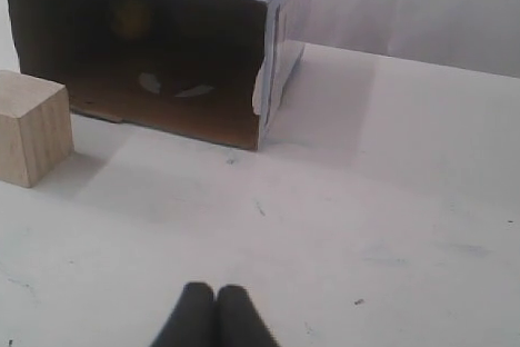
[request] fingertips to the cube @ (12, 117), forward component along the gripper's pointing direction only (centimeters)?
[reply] 27.6
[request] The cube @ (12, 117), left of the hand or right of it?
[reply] left
